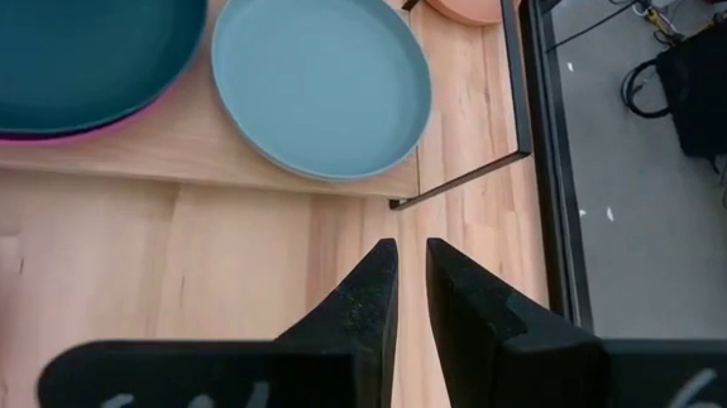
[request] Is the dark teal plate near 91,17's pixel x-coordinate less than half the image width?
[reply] yes
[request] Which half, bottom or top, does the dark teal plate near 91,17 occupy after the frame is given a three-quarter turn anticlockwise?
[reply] top
